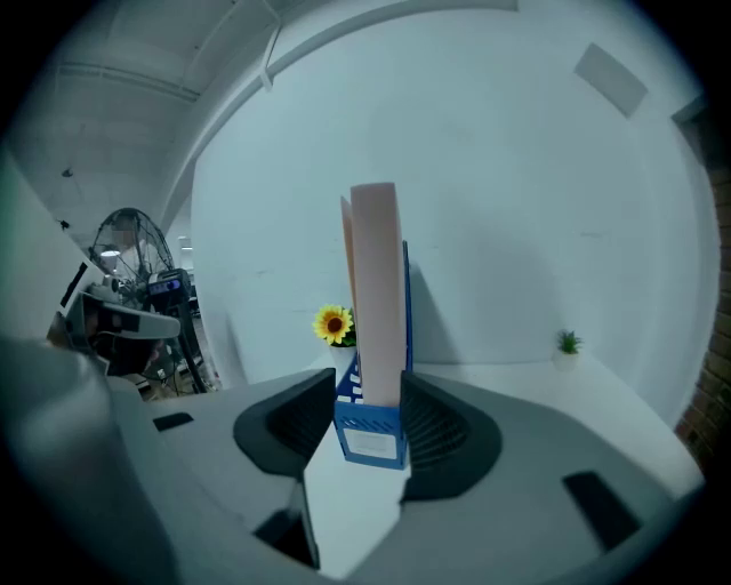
Relative to the camera, point <446, 338> sits at a depth of 392 mm.
Point <260, 162> lies at roughly 553 mm from the camera.
Between point <455, 183> and point <380, 320>, the one more in the foreground is point <380, 320>.
The folder at <377, 286> is at a depth of 141 mm.
From the viewpoint of this photo, the file holder at <372, 431> is 161 mm away.
From the viewpoint of this photo, point <255, 233> is 606 mm away.
